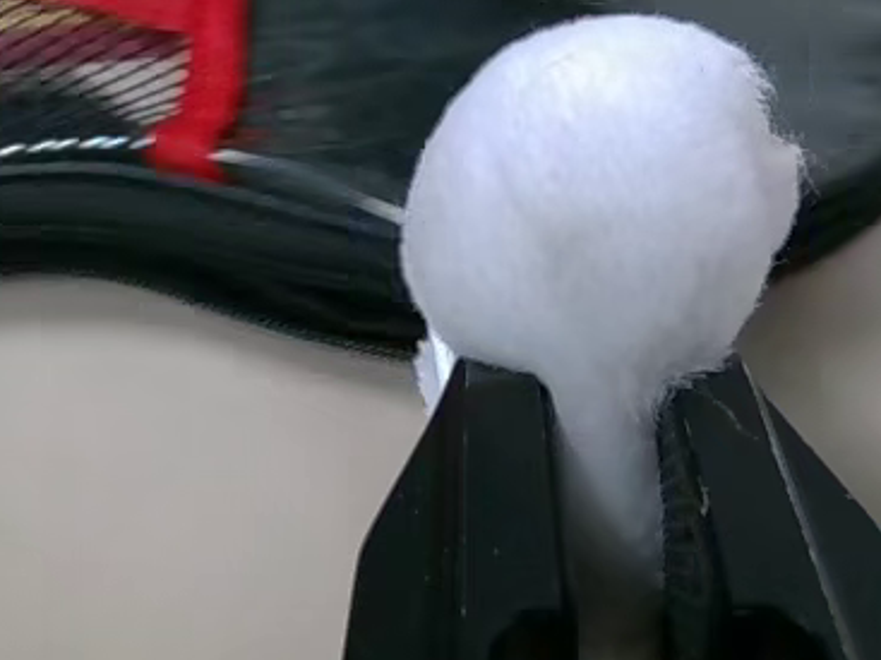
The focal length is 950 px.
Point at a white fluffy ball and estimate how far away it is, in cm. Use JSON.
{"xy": [598, 205], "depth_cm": 7.4}
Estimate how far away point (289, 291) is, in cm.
16.3
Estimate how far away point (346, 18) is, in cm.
18.2
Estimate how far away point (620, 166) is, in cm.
7.4
